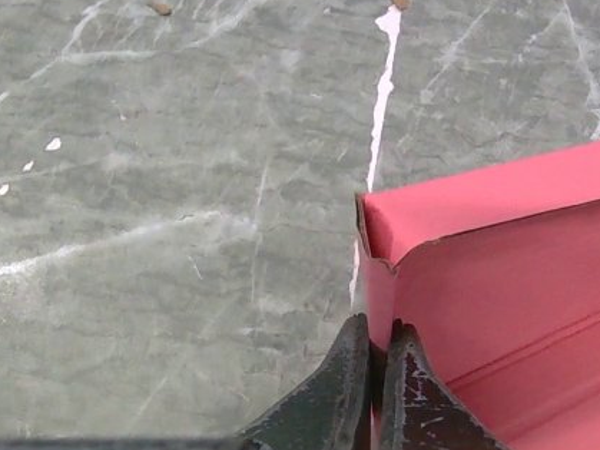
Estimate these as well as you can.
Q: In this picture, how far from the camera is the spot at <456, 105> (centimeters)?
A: 24.2 cm, roughly.
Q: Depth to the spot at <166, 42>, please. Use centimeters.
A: Around 23.9 cm.
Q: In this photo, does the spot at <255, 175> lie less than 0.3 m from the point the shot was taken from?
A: yes
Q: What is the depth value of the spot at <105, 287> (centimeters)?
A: It's roughly 19.2 cm from the lens.
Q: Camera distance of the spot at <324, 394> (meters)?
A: 0.096 m, roughly.
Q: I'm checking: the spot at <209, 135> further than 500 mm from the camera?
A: no
